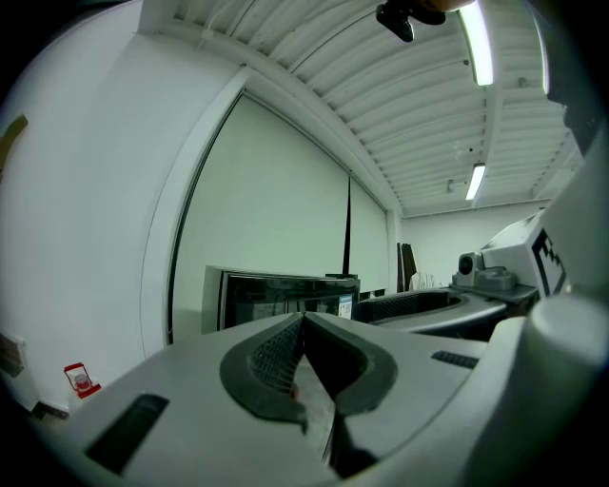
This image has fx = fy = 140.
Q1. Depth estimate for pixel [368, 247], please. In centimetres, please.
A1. ~221.5 cm

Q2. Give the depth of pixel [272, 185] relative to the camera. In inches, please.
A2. ~43.2 in

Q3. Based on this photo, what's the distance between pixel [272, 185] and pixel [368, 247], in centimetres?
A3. ~179.8 cm

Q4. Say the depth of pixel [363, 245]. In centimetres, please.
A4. ~211.8 cm

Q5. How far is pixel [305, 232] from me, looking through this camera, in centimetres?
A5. ~133.3 cm

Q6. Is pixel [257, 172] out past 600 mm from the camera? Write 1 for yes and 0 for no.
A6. 1

